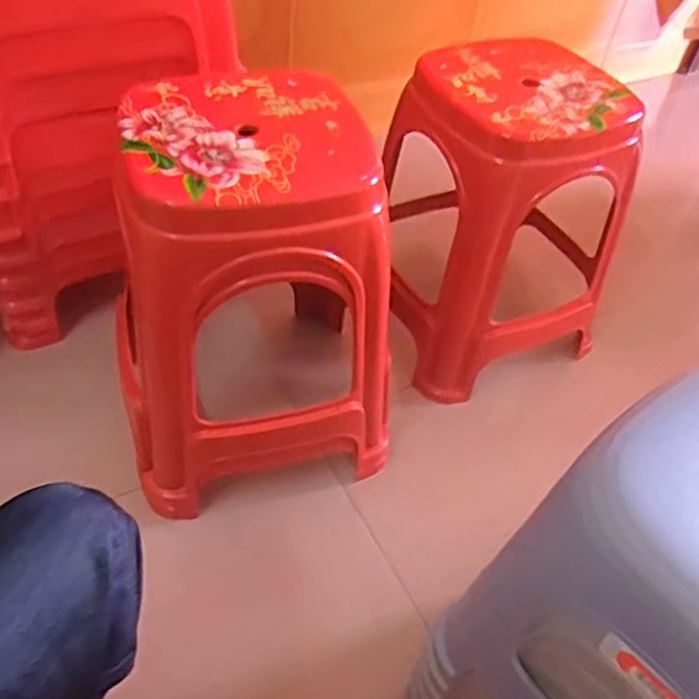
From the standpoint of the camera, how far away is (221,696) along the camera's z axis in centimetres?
86.1

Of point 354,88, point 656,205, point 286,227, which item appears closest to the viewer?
point 286,227

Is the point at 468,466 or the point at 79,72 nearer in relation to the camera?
the point at 79,72

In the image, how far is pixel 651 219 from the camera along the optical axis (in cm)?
181.0

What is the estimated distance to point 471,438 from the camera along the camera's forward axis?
1.078 m

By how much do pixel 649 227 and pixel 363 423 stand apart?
49.14 inches

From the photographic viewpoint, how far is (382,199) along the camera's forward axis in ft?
2.459

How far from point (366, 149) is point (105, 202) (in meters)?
0.409

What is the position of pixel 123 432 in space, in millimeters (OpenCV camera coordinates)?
(-329, 121, 1035)

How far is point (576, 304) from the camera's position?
108.2 centimetres

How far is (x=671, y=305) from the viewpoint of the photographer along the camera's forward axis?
1.713m

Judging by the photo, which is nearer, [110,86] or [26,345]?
[110,86]

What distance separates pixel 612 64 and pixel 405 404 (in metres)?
1.361

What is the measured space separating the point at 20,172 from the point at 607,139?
73.5 cm

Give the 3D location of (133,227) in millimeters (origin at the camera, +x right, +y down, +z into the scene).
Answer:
(-203, -114, 668)

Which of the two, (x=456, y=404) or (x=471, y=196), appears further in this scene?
(x=456, y=404)

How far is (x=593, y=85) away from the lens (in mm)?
959

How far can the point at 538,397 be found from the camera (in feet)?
3.828

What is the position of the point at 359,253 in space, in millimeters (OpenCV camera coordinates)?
(10, -100, 744)

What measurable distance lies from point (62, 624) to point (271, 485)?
1.578 ft

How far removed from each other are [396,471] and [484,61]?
578mm

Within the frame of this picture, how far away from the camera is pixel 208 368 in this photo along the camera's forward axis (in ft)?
4.132

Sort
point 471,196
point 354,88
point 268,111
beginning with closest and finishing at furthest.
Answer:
point 268,111 < point 471,196 < point 354,88
